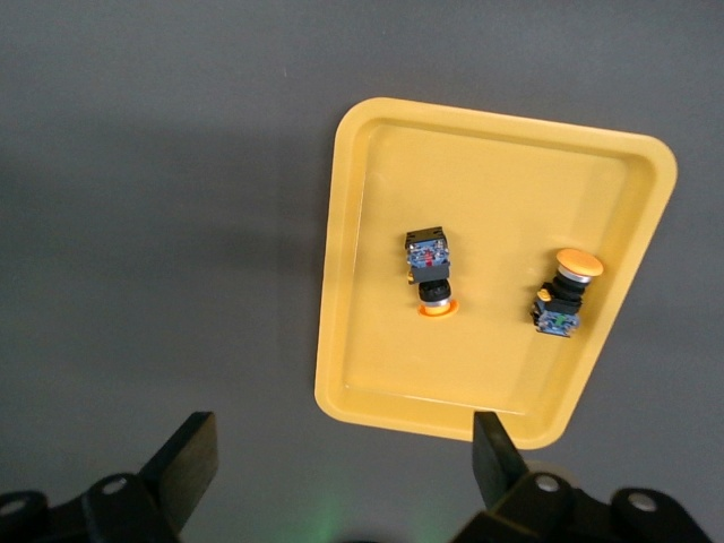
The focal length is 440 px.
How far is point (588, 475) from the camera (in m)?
0.520
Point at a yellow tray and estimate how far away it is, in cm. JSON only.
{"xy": [518, 189], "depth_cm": 37.7}
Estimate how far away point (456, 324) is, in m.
0.443
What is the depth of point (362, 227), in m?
0.404
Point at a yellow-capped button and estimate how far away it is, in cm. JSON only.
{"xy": [582, 263], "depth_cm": 37.5}
